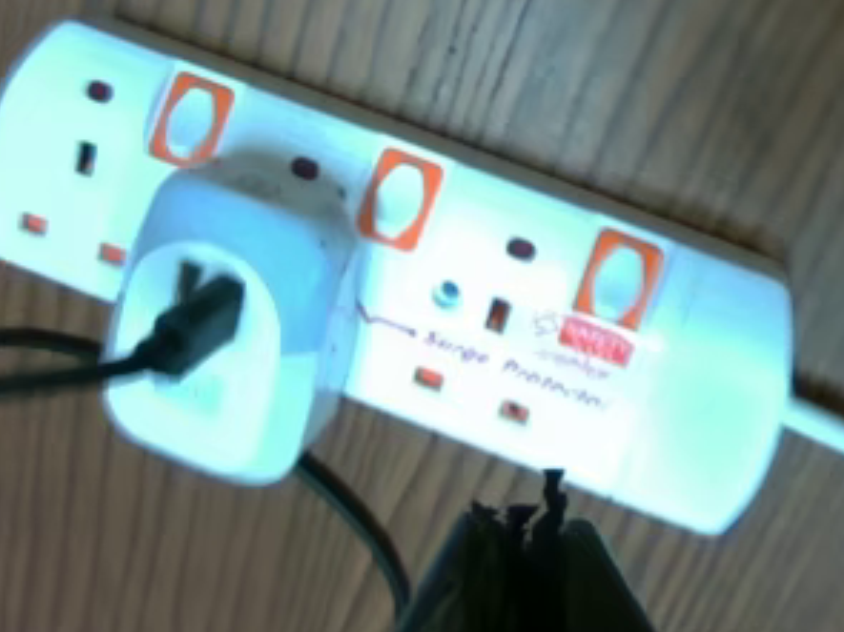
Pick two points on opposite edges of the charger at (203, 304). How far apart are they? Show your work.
Physical size ≈ 5.1 cm
Opposite edges: (123, 281), (351, 347)
Apparent size = sqrt((351 - 123)^2 + (347 - 281)^2) = 237 px
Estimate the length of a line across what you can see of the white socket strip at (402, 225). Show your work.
Physical size ≈ 6.1 cm
Opposite edges: (349, 370), (436, 137)
Apparent size = sqrt((436 - 349)^2 + (370 - 137)^2) = 249 px
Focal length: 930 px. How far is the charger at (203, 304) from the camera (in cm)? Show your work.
Depth = focal length * physical size / apparent size = 930 * 5.1 / 237 = 20.0 cm
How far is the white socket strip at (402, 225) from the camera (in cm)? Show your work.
Depth = focal length * physical size / apparent size = 930 * 6.1 / 249 = 22.8 cm
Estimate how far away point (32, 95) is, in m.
0.224
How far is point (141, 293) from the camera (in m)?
0.194
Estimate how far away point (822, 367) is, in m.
0.235
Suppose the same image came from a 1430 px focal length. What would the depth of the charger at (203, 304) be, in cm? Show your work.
Depth = focal length * physical size / apparent size = 1430 * 5.1 / 237 = 30.8 cm
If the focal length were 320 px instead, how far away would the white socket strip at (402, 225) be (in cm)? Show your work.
Depth = focal length * physical size / apparent size = 320 * 6.1 / 249 = 7.8 cm
